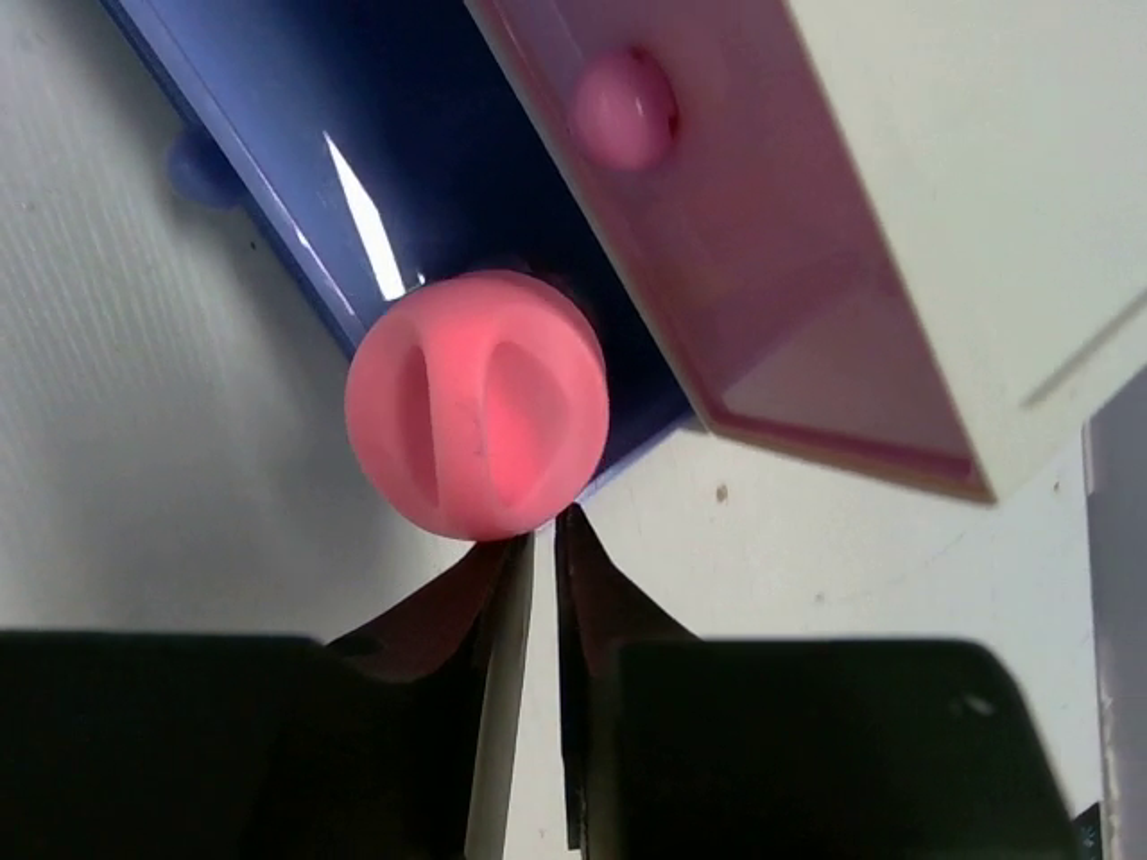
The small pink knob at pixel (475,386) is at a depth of 10cm.
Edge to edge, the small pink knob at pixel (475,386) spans 4cm.
